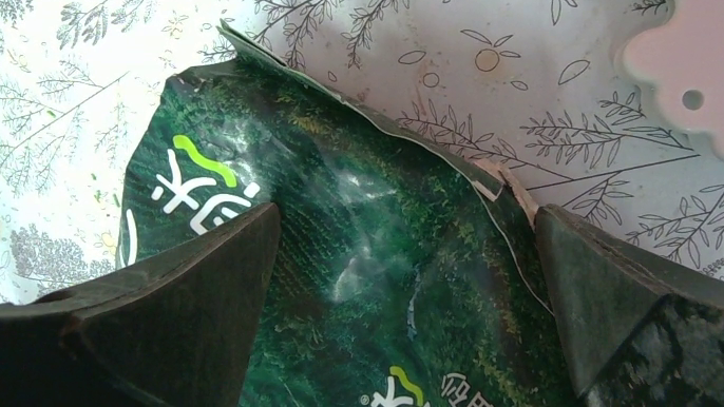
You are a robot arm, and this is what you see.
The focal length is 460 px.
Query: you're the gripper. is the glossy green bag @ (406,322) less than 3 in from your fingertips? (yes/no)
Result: Yes
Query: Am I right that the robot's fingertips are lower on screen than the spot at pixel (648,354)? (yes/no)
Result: No
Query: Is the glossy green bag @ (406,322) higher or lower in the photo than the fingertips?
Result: Lower
